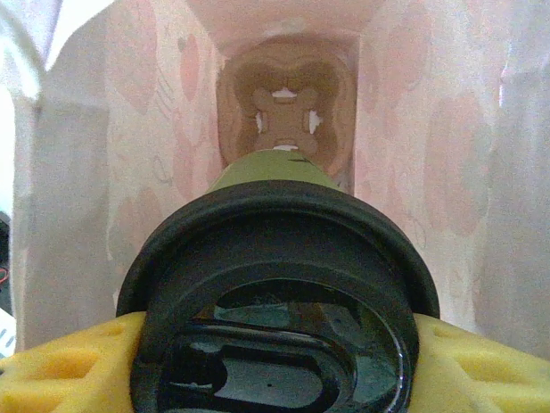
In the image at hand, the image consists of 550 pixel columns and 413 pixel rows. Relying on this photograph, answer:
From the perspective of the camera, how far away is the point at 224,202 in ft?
0.26

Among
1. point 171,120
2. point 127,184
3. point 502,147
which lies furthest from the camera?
point 171,120

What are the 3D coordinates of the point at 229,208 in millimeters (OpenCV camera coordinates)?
(-10, 0, 78)

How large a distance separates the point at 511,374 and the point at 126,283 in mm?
87

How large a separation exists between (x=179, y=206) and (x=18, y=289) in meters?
0.11

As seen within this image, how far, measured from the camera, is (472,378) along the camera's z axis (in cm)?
6.2

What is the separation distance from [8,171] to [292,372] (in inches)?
14.52

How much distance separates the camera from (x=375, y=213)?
3.28 inches

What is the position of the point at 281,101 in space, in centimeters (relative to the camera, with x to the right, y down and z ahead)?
(0.5, -9.1, 30.4)

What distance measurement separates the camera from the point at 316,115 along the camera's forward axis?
30.6 centimetres

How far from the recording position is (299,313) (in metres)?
0.07

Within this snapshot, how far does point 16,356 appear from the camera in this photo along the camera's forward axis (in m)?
0.07

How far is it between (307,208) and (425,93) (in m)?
0.11

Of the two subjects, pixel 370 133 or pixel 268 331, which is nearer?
pixel 268 331

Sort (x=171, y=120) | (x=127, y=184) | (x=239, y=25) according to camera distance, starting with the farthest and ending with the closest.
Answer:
(x=239, y=25)
(x=171, y=120)
(x=127, y=184)

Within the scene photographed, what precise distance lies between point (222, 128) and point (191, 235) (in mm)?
207

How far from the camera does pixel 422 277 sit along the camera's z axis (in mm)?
86

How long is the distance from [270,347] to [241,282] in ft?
0.06

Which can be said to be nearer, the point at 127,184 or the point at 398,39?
the point at 127,184

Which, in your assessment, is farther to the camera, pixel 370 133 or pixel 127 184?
pixel 370 133

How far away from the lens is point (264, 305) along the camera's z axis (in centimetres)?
7.3

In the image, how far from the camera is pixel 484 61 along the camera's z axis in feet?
0.37

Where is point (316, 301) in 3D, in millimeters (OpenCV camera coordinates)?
(9, 20, 73)
